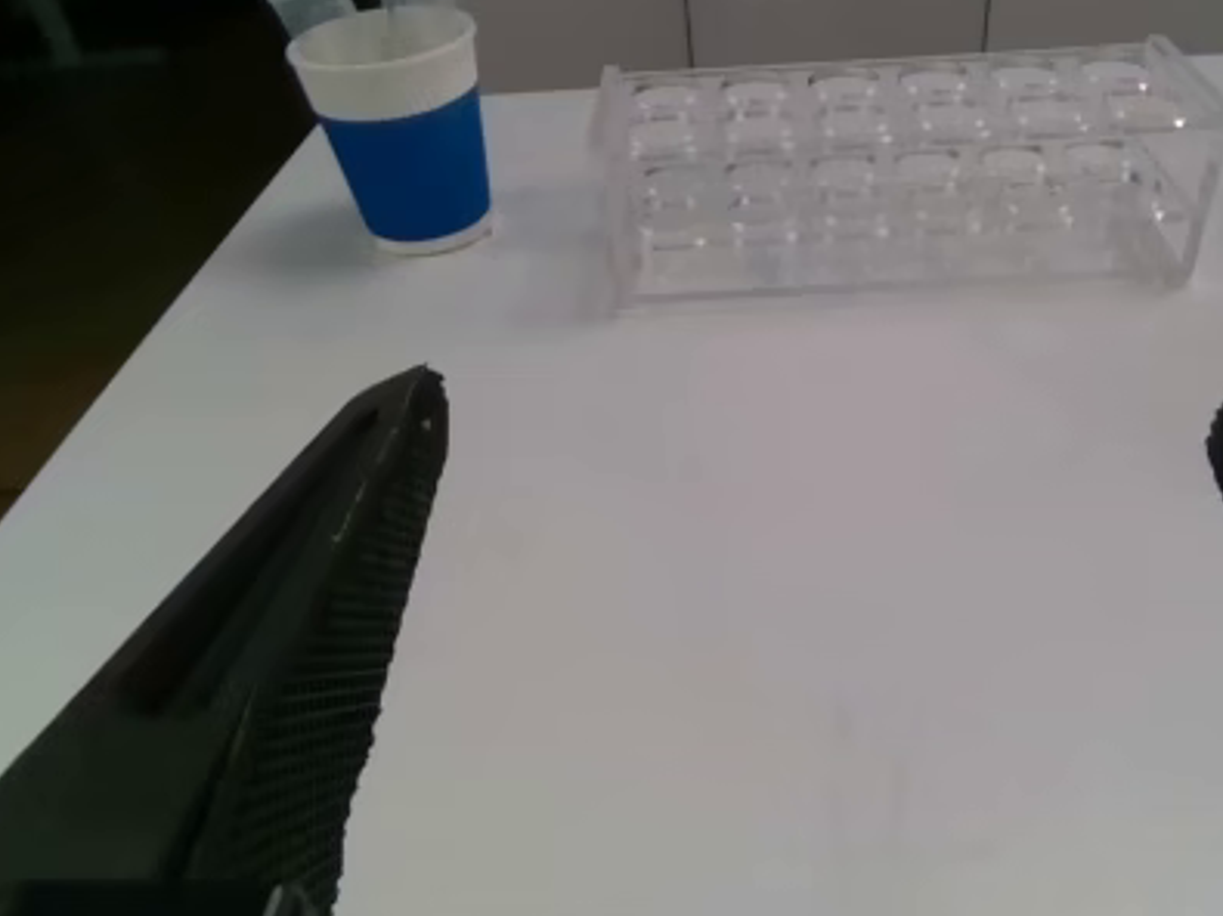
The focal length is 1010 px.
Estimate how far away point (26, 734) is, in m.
0.28
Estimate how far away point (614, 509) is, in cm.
32.7
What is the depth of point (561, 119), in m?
0.57
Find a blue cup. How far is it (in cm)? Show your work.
Location: (376, 109)
Endpoints: (379, 9), (401, 253)
Span in pixels = sqrt((401 - 379)^2 + (253 - 9)^2) = 245 px
Real span ≈ 10.6 cm
Depth = focal length * real span / span in pixels = 1010 * 10.6 / 245 = 43.7 cm
